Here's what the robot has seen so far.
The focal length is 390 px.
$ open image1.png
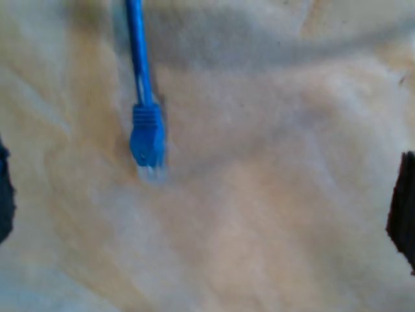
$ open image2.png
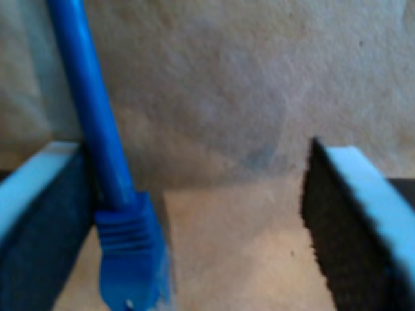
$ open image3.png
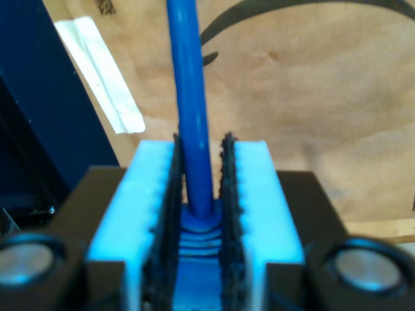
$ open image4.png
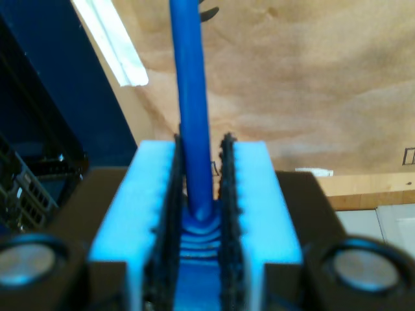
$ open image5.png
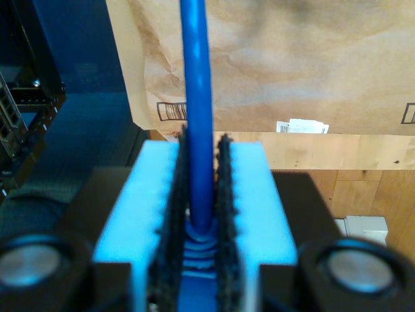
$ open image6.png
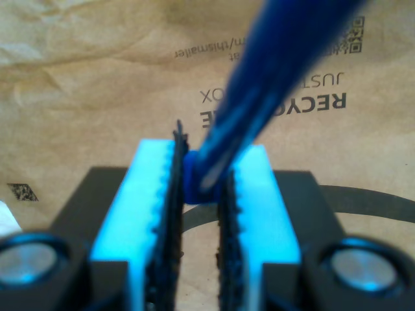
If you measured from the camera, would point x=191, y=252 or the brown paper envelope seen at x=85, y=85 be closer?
brown paper envelope seen at x=85, y=85
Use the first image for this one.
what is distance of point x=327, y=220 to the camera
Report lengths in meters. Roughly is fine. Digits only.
0.22
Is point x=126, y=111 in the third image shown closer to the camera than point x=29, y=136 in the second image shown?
no
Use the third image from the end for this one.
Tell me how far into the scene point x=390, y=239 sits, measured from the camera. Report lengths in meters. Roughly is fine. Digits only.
2.06
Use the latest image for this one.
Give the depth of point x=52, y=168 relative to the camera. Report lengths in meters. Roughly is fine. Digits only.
0.29
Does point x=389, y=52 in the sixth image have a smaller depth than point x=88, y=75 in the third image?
yes
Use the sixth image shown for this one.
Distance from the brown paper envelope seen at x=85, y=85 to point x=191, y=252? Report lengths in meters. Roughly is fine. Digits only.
0.16
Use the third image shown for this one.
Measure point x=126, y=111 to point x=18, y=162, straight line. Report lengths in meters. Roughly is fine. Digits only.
0.20
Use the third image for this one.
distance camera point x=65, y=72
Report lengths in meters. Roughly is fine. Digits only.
0.51
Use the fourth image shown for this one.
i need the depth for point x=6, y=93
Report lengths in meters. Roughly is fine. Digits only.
0.60
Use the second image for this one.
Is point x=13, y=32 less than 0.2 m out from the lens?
yes
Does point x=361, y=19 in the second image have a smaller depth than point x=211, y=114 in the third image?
yes
